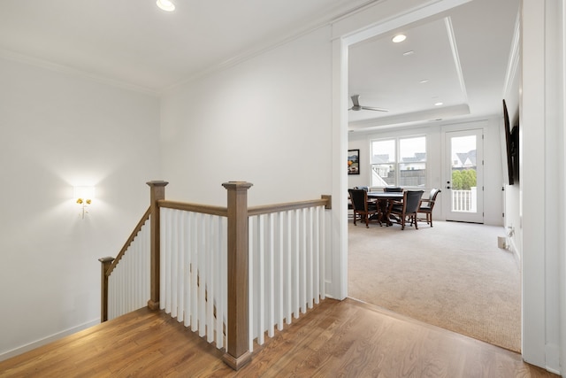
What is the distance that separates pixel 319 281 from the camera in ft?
7.54

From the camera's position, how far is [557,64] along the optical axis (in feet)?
4.61

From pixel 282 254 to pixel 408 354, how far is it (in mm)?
989

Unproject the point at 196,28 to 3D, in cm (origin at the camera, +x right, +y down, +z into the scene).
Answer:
(-91, -169, 268)

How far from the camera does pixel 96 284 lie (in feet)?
12.7

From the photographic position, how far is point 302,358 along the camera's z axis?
154 centimetres

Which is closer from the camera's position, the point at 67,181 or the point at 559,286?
the point at 559,286

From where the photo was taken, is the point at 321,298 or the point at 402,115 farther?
the point at 402,115

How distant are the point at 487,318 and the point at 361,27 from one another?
8.73 ft

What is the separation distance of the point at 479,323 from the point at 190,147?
13.1ft

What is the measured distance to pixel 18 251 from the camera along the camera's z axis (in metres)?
3.24

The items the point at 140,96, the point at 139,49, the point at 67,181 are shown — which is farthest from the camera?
the point at 140,96

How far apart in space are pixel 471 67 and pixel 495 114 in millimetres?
3349

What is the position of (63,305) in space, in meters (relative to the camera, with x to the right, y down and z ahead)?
(-3.06, 1.62, 3.54)

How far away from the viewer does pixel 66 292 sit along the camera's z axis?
357cm

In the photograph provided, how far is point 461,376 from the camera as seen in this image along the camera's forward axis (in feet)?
4.56

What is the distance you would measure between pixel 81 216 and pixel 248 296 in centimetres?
354

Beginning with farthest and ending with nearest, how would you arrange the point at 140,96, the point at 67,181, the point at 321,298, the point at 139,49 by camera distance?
the point at 140,96
the point at 67,181
the point at 139,49
the point at 321,298

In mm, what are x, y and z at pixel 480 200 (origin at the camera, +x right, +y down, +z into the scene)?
(4931, 287, 6344)

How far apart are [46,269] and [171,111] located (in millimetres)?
2885

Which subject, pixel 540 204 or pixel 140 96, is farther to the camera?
pixel 140 96

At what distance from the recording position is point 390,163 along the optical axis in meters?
7.60

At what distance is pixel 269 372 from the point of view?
56.6 inches
